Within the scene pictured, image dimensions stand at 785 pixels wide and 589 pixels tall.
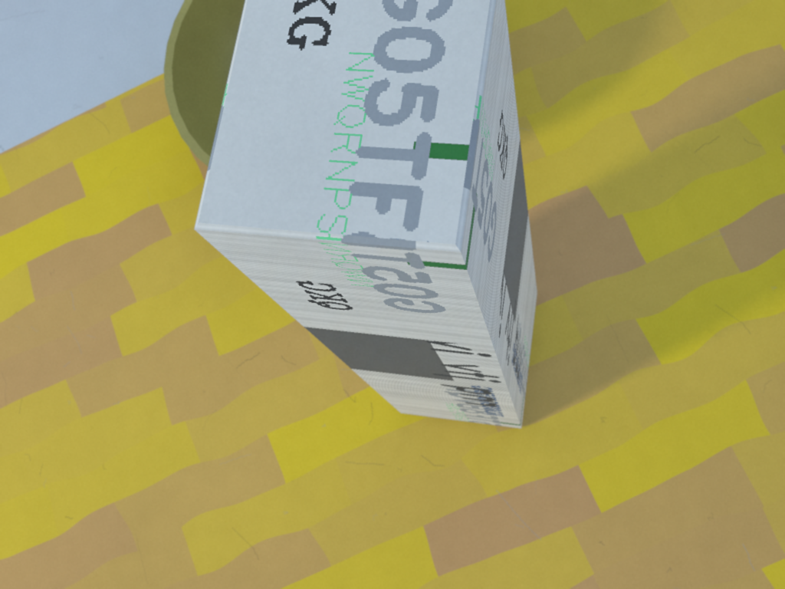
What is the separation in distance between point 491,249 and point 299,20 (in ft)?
0.166

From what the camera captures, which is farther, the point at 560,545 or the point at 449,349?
the point at 560,545

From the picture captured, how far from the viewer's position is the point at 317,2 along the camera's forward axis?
13.7cm

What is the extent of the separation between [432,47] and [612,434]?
0.180 meters

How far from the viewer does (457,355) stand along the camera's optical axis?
189 mm

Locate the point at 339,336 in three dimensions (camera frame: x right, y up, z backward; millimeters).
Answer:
(-11, -9, -189)

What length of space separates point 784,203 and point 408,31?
0.202 meters

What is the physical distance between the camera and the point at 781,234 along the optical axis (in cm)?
28.8

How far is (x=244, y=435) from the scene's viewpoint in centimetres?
30.2

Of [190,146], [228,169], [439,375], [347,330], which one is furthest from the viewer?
[190,146]

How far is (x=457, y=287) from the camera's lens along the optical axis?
0.139 m

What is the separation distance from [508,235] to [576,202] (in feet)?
0.416

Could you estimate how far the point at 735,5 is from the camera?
12.33 inches

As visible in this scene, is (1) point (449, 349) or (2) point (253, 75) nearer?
(2) point (253, 75)

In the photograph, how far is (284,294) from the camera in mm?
161

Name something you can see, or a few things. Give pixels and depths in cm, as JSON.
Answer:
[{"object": "box", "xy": [384, 193], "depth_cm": 12.6}]

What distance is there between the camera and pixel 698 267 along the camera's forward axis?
0.950ft

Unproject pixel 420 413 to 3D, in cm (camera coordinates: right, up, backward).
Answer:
(0.9, -3.9, -28.7)
